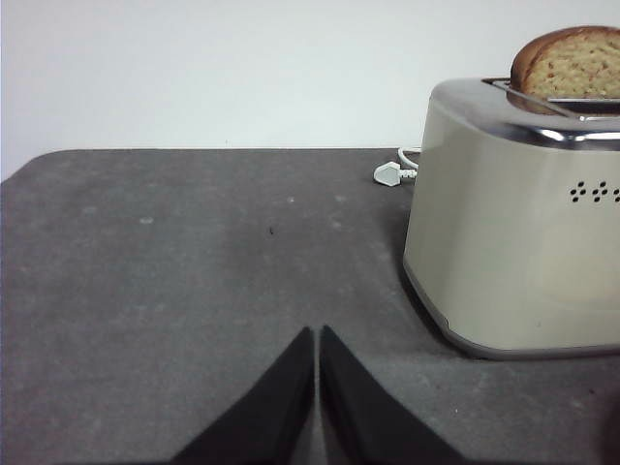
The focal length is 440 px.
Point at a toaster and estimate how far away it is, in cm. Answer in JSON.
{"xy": [523, 223], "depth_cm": 26.7}
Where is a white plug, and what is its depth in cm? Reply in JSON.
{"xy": [388, 175], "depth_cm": 63.0}
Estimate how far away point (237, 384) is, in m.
0.313
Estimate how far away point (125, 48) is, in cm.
65.2
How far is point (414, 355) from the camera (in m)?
0.342
